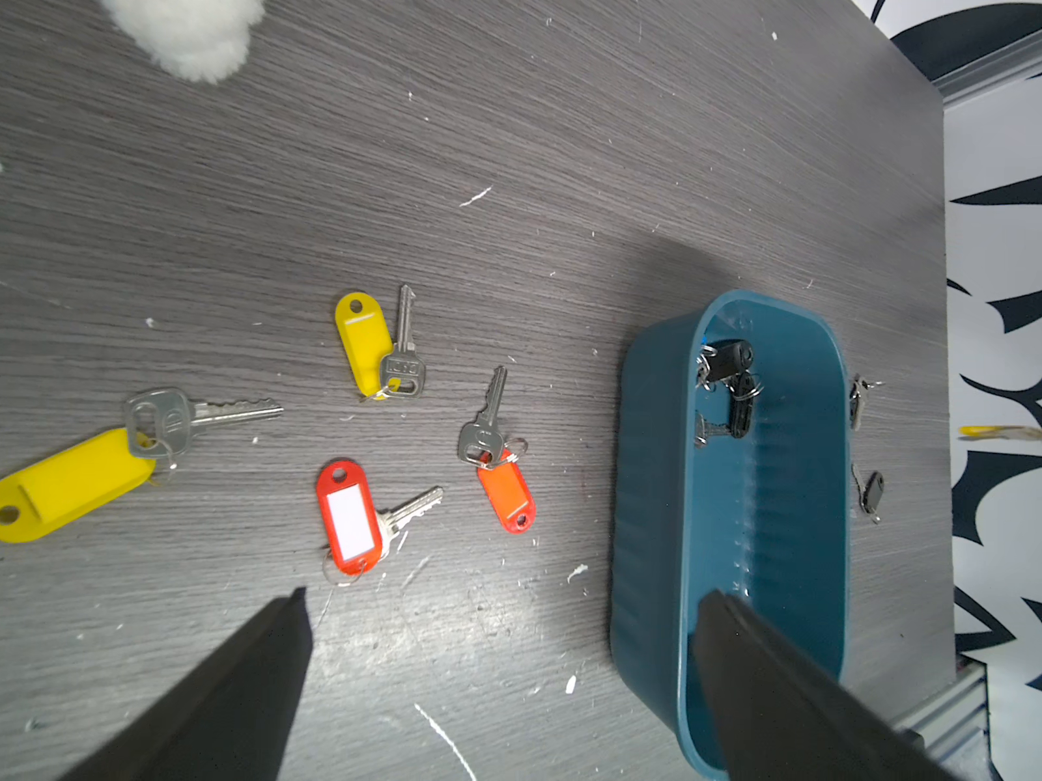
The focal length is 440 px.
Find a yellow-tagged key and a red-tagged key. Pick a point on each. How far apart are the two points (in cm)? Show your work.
Yellow-tagged key: at (69, 483), depth ≈ 15.5 cm
Red-tagged key: at (347, 506), depth ≈ 19.9 cm
Difference across the image ≈ 8.7 cm
Depth difference = 19.9 − 15.5 = 4.4 cm
Total distance = √(difference across the image² + depth difference²) = √(8.7² + 4.4²) = 9.7 cm
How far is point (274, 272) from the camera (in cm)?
19.3
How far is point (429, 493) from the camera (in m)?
0.222
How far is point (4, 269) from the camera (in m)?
0.153
